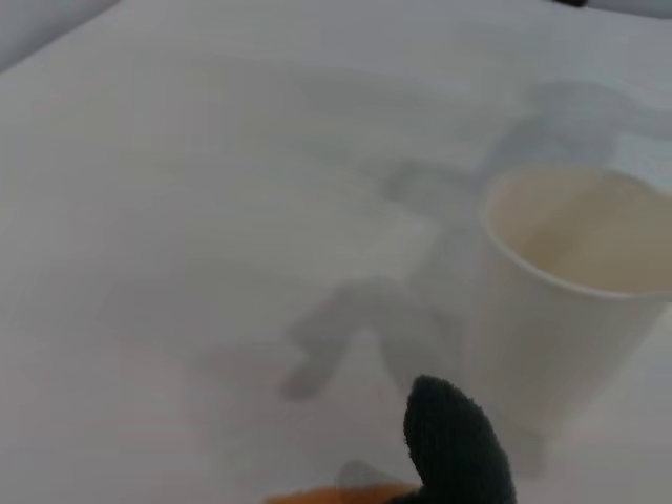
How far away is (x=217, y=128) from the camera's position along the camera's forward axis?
0.407 meters

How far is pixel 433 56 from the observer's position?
0.519 m

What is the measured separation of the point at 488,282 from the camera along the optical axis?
215mm

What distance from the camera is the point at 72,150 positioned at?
374mm

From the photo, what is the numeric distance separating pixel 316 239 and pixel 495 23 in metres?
0.362

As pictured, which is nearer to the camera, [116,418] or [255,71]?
[116,418]

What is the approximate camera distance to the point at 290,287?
0.299 m

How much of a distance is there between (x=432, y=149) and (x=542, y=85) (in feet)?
0.468

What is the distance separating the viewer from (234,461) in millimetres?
228

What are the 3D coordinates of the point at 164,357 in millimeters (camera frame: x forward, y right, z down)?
(262, -67, 42)

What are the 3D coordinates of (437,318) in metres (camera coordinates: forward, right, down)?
(0.290, 0.049, 0.029)

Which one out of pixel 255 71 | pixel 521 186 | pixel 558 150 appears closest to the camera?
pixel 521 186

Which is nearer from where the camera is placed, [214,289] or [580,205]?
[580,205]

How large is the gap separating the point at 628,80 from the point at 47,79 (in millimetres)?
433

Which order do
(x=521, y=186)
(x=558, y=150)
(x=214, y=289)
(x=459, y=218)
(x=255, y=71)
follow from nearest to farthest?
(x=521, y=186) < (x=214, y=289) < (x=459, y=218) < (x=558, y=150) < (x=255, y=71)

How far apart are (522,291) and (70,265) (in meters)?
0.206

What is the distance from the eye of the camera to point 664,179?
1.309 ft

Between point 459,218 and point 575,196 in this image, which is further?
point 459,218

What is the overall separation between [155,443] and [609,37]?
538 millimetres

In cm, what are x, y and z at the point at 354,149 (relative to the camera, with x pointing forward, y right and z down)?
(39.9, 1.6, -6.6)

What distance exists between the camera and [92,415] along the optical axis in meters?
0.238

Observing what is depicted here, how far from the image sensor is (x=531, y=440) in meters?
0.245

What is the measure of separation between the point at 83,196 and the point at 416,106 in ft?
0.762
